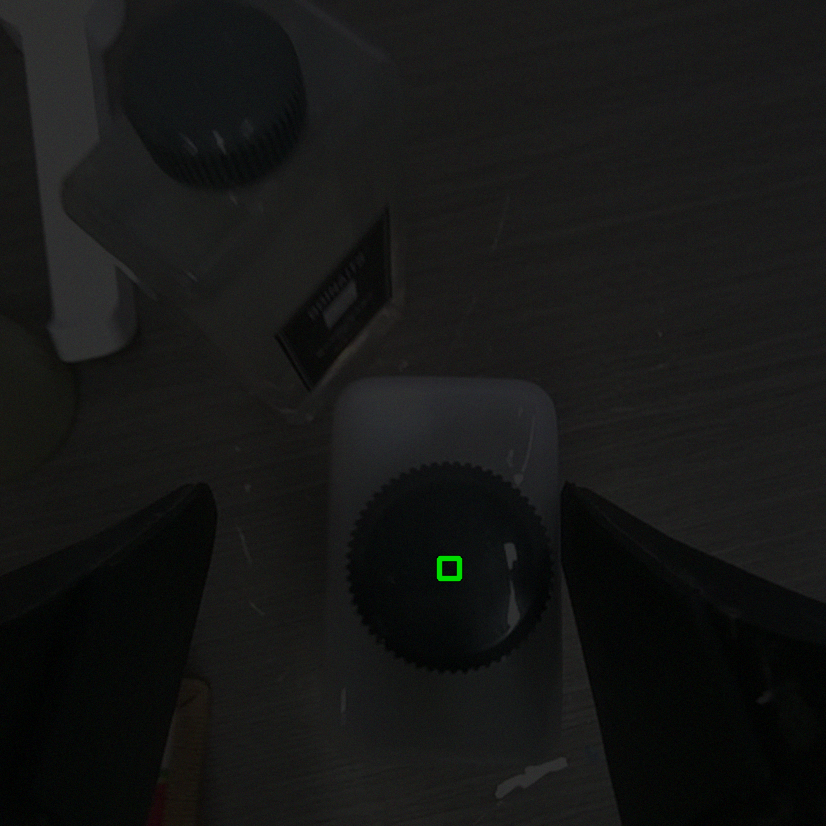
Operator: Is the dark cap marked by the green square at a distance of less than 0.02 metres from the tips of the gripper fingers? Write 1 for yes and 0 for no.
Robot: 0
